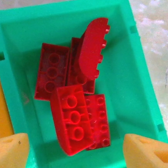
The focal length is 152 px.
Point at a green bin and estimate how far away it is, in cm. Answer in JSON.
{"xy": [55, 15], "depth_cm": 12.2}
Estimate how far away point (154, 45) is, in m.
0.222
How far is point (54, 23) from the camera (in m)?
0.134
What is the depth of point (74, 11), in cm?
12.4
